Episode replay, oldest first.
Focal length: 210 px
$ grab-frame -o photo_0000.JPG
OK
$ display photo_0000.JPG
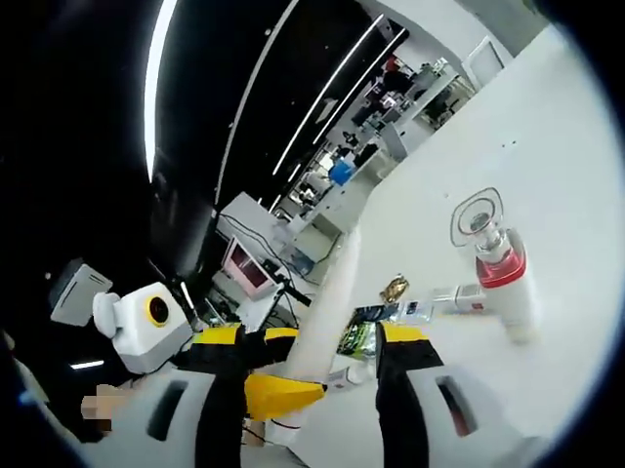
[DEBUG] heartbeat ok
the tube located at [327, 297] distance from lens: 12.1 cm
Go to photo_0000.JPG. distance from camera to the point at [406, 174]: 79.3 cm
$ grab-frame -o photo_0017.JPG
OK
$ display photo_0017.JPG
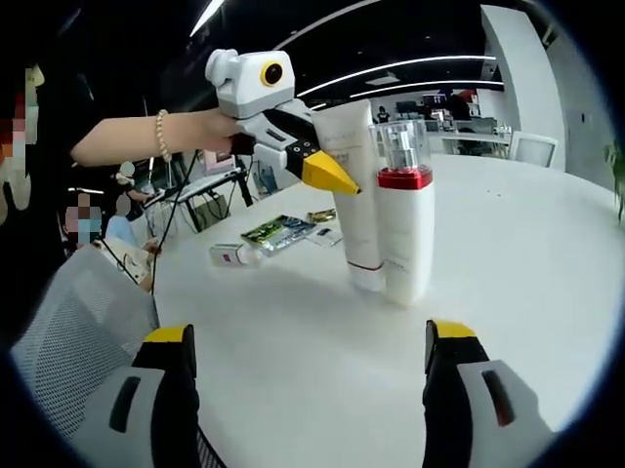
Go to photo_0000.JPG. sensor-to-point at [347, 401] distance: 25.0 cm
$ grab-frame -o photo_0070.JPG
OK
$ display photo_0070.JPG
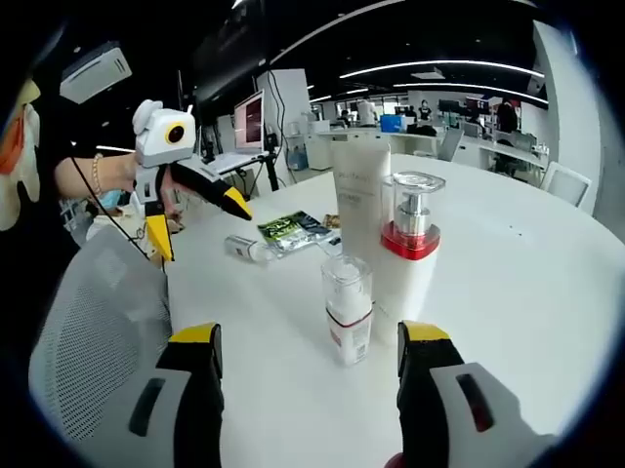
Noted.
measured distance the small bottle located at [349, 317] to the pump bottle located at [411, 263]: 5.5 cm
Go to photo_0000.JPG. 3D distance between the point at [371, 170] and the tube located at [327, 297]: 300.0 cm
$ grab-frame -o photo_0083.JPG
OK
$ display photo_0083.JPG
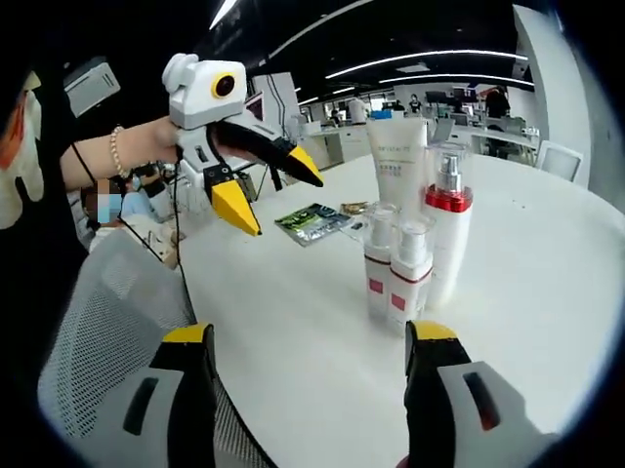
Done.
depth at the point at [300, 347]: 19.4 cm
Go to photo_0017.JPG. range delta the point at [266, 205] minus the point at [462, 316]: 50.2 cm
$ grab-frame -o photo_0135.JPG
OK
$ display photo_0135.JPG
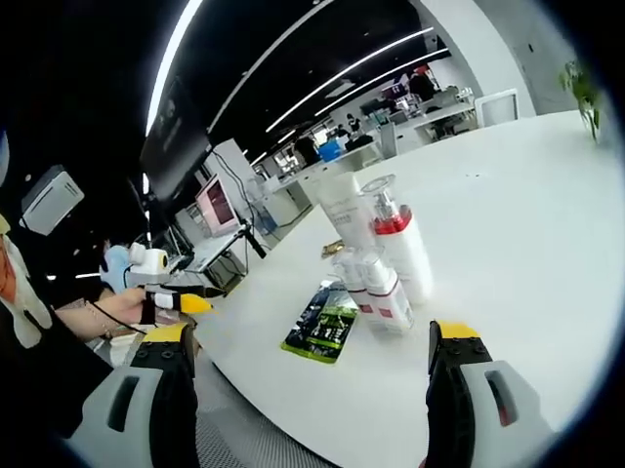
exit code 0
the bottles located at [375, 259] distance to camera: 17.6 cm
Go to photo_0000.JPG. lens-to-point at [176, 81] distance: 144.4 cm
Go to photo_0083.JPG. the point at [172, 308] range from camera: 25.7 cm
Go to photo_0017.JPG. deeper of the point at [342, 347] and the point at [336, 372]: the point at [342, 347]
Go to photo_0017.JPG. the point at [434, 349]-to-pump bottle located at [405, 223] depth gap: 7.2 cm
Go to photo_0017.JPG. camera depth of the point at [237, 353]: 17.7 cm
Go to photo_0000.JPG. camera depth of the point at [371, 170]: 281.5 cm
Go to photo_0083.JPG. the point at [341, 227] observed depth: 38.8 cm
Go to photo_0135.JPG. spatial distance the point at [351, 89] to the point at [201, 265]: 556.4 cm
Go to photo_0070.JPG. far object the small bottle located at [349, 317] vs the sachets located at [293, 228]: the sachets
